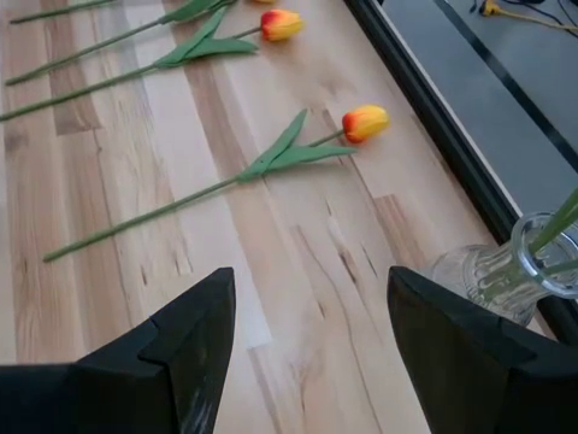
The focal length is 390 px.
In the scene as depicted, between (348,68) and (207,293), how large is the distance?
415 mm

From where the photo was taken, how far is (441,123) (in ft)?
1.33

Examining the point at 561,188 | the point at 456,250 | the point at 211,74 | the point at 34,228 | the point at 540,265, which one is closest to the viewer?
the point at 540,265

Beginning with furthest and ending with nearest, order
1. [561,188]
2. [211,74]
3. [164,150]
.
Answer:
[561,188]
[211,74]
[164,150]

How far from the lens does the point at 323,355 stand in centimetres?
29.5

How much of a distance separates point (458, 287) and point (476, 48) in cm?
203.9

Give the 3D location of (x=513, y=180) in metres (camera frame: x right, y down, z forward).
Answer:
(0.883, -0.144, 1.557)

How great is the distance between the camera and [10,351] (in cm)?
26.3

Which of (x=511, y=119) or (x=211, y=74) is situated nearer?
(x=211, y=74)

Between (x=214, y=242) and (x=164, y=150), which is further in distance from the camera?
(x=164, y=150)

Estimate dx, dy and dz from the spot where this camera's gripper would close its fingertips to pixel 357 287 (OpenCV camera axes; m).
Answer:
(0.049, 0.039, 0.215)

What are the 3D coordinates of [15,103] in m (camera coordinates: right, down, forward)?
(-0.260, -0.108, 0.359)

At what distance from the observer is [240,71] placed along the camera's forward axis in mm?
420

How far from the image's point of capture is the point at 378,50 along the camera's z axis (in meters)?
0.46

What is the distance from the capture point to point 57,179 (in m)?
0.33

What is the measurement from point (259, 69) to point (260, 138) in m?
0.10

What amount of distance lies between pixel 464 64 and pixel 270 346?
1.95 metres

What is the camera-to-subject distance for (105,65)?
1.303 ft

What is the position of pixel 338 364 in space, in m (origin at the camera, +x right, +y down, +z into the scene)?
(0.037, 0.111, 0.294)

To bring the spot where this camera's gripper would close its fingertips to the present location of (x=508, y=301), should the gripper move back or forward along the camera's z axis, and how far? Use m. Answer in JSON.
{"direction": "forward", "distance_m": 0.125}

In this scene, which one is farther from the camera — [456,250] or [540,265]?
[456,250]

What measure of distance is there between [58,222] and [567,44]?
2545mm

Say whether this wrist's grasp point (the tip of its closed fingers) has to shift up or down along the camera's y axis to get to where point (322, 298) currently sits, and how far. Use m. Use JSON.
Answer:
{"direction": "down", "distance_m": 0.046}

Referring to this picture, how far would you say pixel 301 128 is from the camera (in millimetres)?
395

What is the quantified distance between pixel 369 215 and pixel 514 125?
1665 mm

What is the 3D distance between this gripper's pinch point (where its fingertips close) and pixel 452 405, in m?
0.04

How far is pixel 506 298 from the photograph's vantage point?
0.23m
